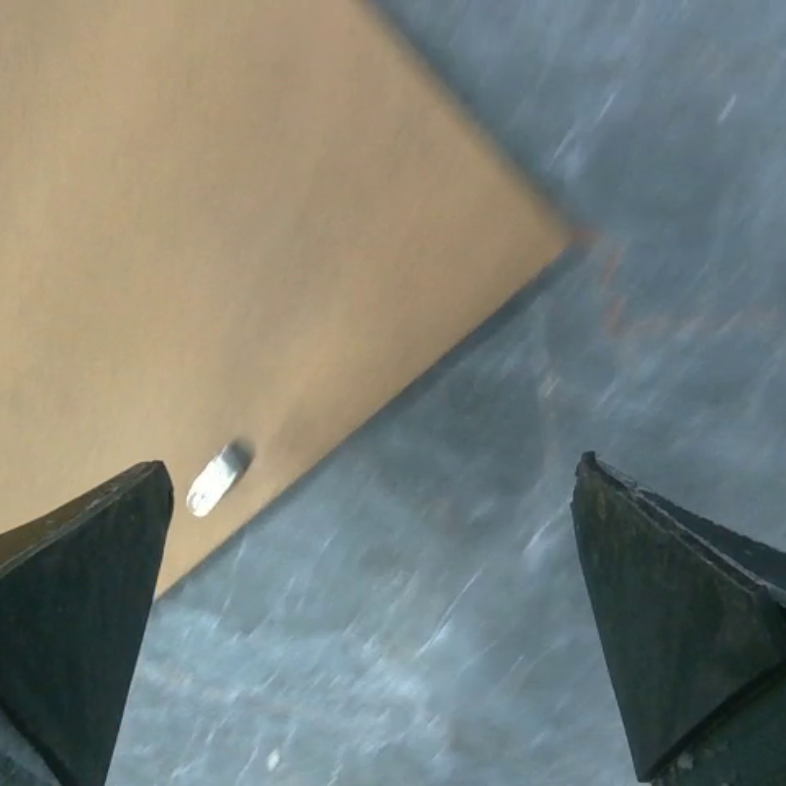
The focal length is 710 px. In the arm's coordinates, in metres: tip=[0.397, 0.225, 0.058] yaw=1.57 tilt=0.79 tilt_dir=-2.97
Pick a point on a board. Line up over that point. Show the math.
Board: pixel (13, 246)
Where the gripper would land: (400, 436)
Error right in the image ≈ -0.102 m
Error up in the image ≈ 0.052 m
Image right, in the arm's axes = (cos(yaw), sin(yaw)) = (cos(1.57), sin(1.57)) = (0.001, 1.000)
Image up, in the arm's axes = (-sin(yaw), cos(yaw)) = (-1.000, 0.001)
Move = error right × image right + error up × image up = -0.102 × (0.001, 1.000) + 0.052 × (-1.000, 0.001) = (-0.052, -0.102) m
Goal = tip + move = (0.397, 0.225) + (-0.052, -0.102) = (0.345, 0.123) m
Distance to move = √((-0.052)² + (-0.102)²) = 0.114 m
Lined up before moving (within 0.02 m)? 0.114 ≥ 0.02, so no
